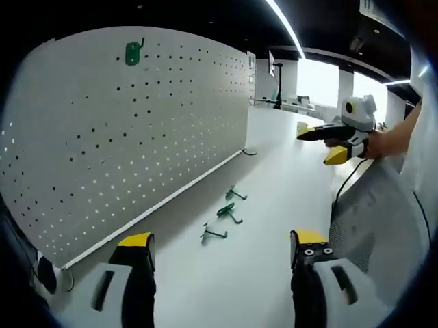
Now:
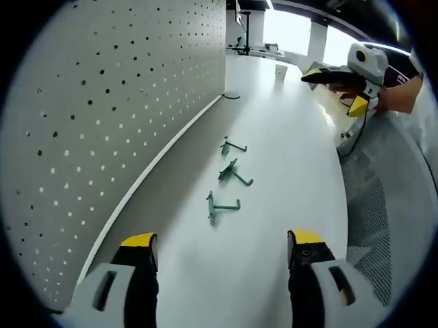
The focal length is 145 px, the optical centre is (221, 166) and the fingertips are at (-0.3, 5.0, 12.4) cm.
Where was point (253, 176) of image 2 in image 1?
[245, 218]
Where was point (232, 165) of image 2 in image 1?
[230, 207]
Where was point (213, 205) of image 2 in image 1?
[206, 230]
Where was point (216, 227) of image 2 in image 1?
[205, 246]
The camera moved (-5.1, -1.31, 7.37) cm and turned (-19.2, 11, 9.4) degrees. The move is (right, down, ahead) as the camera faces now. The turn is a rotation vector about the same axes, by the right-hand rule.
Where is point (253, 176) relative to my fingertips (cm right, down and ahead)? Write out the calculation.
Same point in image 1: (245, 218)
Lens distortion: small
Without the rotation = (245, 218) rotated by (19.2, -11, -9.4) degrees = (220, 165)
Parallax in x = 220 − 253 = -33 px
Pixels from centre = 220 − 221 = -1 px
Depth = (focal length × move right − pixels from centre × move ahead) ÷ parallax = (145 × (-5.1) − (-1) × 7.37) ÷ (-33) = (-739.5 − (-7.37)) ÷ (-33) = -732.13 ÷ (-33) = 22.2 cm
Right of the camera = (x − centre x) × depth ÷ focal length = (253 − 221) × 22.2 ÷ 145 = 4.9 cm
Down from the camera = (y − centre y) × depth ÷ focal length = (176 − 166) × 22.2 ÷ 145 = 1.5 cm
From the fingertips = (right, down, depth) − fingertips = (4.9, 1.5, 22.2) − (-0.3, 5.0, 12.4) = (5.2, -3.5, 9.8) cm
Would closing now pinch that exact spot? no
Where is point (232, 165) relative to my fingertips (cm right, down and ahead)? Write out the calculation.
Same point in image 1: (230, 207)
Lens distortion: small
Without the rotation = (230, 207) rotated by (19.2, -11, -9.4) degrees = (205, 158)
Parallax in x = 205 − 232 = -27 px
Pixels from centre = 205 − 221 = -16 px
Depth = (focal length × move right − pixels from centre × move ahead) ÷ parallax = (145 × (-5.1) − (-16) × 7.37) ÷ (-27) = (-739.5 − (-117.92)) ÷ (-27) = -621.58 ÷ (-27) = 23.0 cm
Right of the camera = (x − centre x) × depth ÷ focal length = (232 − 221) × 23.0 ÷ 145 = 1.7 cm
Down from the camera = (y − centre y) × depth ÷ focal length = (165 − 166) × 23.0 ÷ 145 = -0.2 cm
From the fingertips = (right, down, depth) − fingertips = (1.7, -0.2, 23.0) − (-0.3, 5.0, 12.4) = (2.0, -5.2, 10.6) cm
Would closing now pinch that exact spot? no
